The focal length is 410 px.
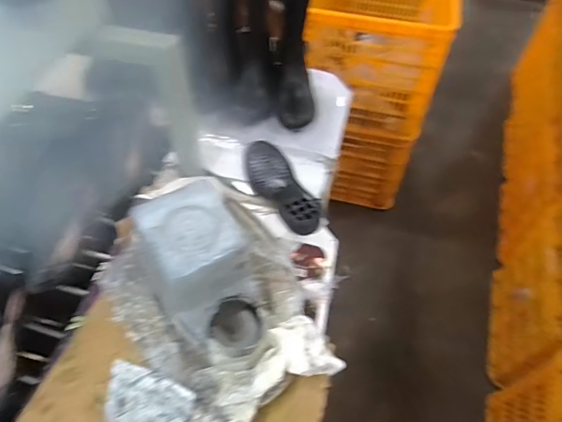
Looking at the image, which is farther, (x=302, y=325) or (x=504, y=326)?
(x=504, y=326)

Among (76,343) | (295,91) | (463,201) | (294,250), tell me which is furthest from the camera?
(463,201)

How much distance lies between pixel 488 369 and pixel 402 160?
697 mm

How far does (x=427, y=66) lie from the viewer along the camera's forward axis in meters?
1.132

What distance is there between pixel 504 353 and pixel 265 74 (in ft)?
3.334

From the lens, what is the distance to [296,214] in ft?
2.061

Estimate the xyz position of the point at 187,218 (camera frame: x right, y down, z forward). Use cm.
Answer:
(-10.6, 0.9, 46.9)

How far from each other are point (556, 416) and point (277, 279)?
2.392 feet

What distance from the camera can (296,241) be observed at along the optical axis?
63.3 cm

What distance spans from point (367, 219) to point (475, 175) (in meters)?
0.522

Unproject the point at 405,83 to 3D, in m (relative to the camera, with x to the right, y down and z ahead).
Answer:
(0.357, -0.364, 1.186)

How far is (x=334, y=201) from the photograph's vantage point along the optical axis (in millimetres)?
1579

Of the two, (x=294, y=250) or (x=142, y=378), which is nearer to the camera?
(x=142, y=378)

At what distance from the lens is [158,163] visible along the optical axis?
2.354ft

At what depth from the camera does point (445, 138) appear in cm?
175.4

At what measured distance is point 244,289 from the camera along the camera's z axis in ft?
1.654

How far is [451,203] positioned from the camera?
1765 mm

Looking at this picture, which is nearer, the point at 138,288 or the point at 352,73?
the point at 138,288

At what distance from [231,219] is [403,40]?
889mm

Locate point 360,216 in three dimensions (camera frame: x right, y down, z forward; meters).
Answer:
(0.298, 0.022, 1.558)

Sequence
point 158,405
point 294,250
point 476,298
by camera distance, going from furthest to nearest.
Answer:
point 476,298 > point 294,250 > point 158,405

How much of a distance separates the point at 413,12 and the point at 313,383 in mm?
1464

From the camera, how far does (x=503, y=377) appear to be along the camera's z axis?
3.878 feet
